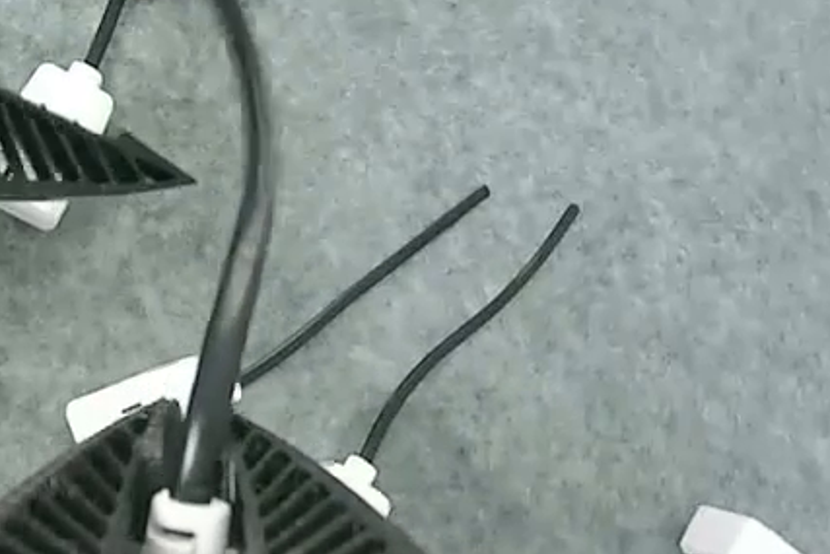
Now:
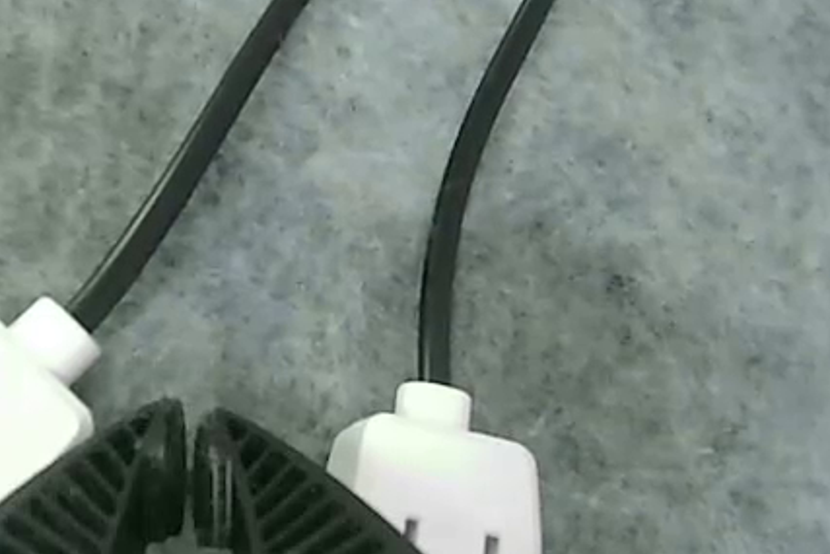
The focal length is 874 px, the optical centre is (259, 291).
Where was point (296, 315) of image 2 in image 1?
[321, 409]
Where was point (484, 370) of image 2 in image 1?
[388, 466]
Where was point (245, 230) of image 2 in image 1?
[315, 365]
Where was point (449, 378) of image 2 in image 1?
[373, 459]
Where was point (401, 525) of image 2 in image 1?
hidden
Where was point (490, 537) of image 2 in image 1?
hidden
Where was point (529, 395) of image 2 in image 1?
[402, 484]
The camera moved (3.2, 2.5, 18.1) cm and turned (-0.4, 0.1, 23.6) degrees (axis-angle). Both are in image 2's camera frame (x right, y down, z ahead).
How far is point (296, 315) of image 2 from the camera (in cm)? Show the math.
In image 1: (321, 409)
Lens distortion: small
Corrected for the turn = (321, 409) rotated by (0.4, -0.1, -23.6) degrees = (360, 369)
Disparity in x = 360 - 296 = 64 px
Pixels from centre = 360 - 259 = 101 px
Depth = (focal length × move right - pixels from centre × move ahead) / disparity = (874 × 3.2 - 101 × 18.1) / 64 = (2796.8 - 1828.1) / 64 = 968.7 / 64 = 15.1 cm
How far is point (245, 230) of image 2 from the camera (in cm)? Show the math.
In image 1: (315, 365)
Lens distortion: small
Corrected for the turn = (315, 365) rotated by (0.4, -0.1, -23.6) degrees = (337, 331)
Disparity in y = 331 - 230 = 101 px
Pixels from centre = 331 - 291 = 40 px
Depth = (focal length × move down - pixels from centre × move ahead) / disparity = (874 × 2.5 - 40 × 18.1) / 101 = (2185 - 724) / 101 = 1461 / 101 = 14.5 cm
